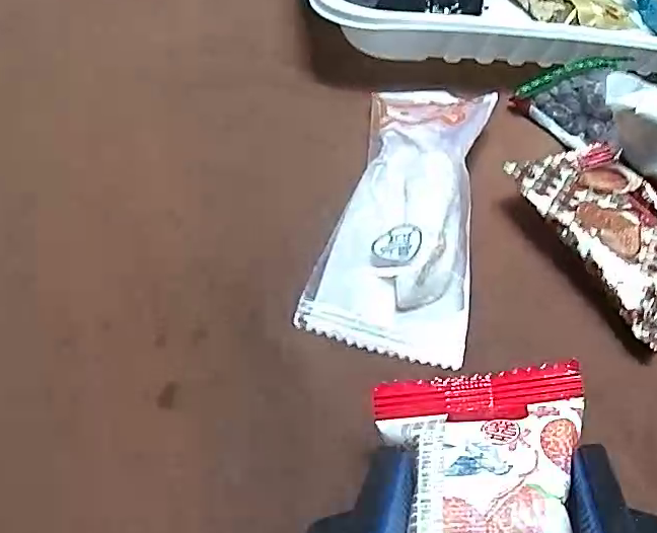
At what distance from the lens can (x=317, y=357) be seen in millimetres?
181

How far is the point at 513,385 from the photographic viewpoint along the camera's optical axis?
0.126 meters

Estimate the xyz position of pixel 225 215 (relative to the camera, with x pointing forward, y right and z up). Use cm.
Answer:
(21.4, -3.6, 1.7)

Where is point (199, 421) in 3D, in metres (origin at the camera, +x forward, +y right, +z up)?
(0.168, -0.037, -0.041)

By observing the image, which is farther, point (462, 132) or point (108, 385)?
point (462, 132)

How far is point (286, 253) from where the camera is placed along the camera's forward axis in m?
0.203

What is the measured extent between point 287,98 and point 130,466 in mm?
157

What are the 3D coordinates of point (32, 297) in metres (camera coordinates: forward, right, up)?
(0.193, -0.099, -0.008)

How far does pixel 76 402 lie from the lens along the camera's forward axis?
0.560 ft

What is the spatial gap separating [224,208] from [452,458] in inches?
5.03

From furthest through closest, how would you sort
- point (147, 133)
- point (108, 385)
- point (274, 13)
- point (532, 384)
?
point (274, 13) → point (147, 133) → point (108, 385) → point (532, 384)

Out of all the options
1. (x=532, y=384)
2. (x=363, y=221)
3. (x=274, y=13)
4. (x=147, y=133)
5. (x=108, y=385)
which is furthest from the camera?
(x=274, y=13)

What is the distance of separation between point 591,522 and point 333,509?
0.080 meters

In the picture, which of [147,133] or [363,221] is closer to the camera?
[363,221]

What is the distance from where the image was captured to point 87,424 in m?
0.167

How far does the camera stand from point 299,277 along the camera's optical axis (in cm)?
19.8

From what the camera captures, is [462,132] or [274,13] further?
[274,13]

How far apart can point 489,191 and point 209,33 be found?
0.522 ft

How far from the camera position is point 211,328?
186mm

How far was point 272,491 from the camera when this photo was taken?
0.156 metres

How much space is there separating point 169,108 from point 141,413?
0.435 feet

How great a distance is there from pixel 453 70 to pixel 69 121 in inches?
6.66

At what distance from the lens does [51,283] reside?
0.197m
